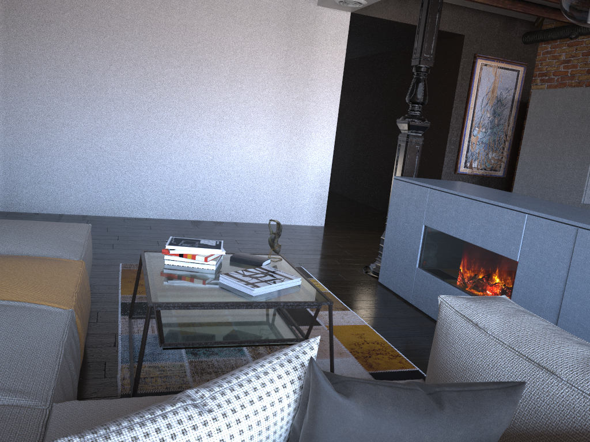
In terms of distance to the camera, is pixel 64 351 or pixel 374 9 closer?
pixel 64 351

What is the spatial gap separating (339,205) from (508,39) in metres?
3.21

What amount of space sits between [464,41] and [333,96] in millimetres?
1805

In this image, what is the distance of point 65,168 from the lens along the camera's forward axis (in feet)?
16.6

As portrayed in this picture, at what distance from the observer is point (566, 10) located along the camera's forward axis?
2451 mm

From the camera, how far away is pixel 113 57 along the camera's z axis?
498 cm

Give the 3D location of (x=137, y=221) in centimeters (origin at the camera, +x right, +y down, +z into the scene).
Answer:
(-160, -3, 520)

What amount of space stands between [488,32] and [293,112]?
2.67 meters

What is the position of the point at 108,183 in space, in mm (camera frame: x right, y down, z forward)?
(-1906, -413, 5209)

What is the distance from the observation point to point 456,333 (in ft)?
4.85

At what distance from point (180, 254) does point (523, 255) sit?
1703mm

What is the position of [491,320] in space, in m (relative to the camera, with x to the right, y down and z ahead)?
(0.56, 0.27, 1.44)

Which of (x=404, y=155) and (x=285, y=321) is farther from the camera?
(x=404, y=155)

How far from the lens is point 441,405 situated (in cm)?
84

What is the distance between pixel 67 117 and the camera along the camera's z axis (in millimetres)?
4961

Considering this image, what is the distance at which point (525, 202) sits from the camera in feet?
9.50

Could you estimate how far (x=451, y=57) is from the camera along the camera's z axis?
635 centimetres

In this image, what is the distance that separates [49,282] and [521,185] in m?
5.10

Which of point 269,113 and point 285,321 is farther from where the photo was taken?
point 269,113

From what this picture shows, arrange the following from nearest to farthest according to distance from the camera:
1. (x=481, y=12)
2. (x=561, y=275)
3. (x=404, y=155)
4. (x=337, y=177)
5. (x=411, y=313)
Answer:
(x=561, y=275), (x=411, y=313), (x=404, y=155), (x=481, y=12), (x=337, y=177)

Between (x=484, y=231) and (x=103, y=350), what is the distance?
2.08 m

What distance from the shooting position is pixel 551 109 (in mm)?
5351

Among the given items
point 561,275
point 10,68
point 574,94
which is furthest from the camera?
point 574,94
